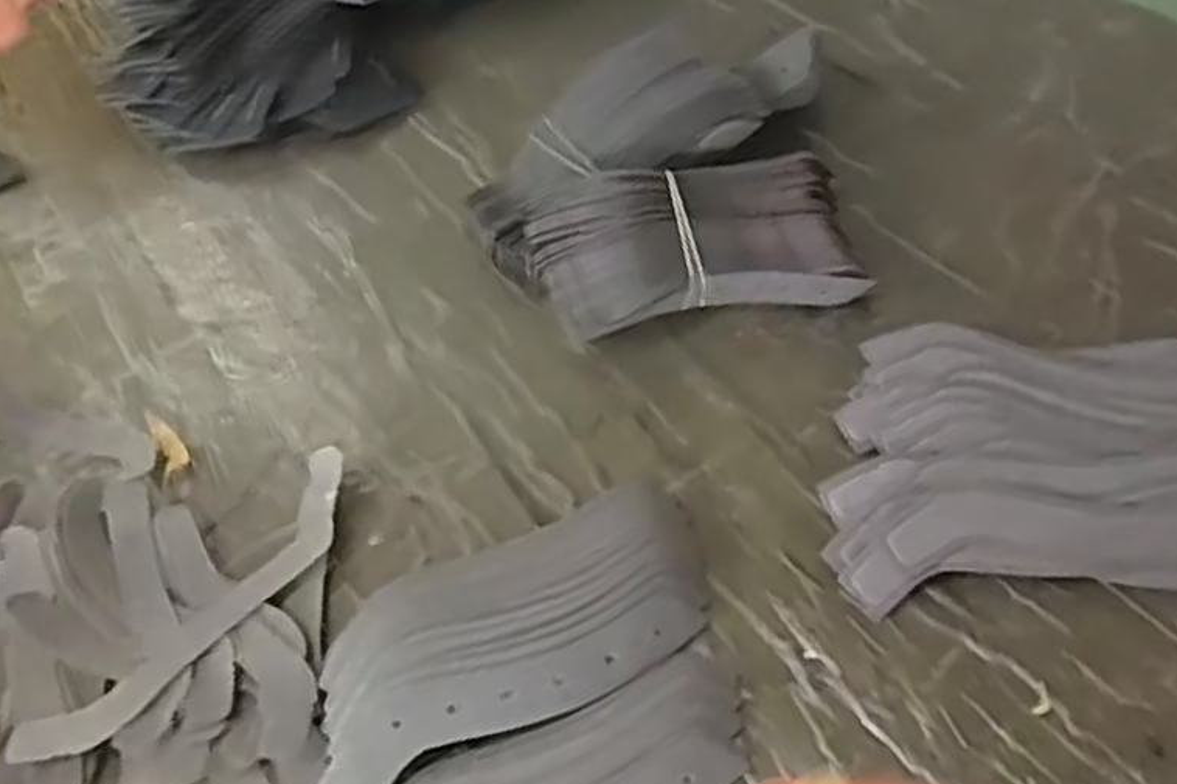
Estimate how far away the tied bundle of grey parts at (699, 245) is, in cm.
56.9
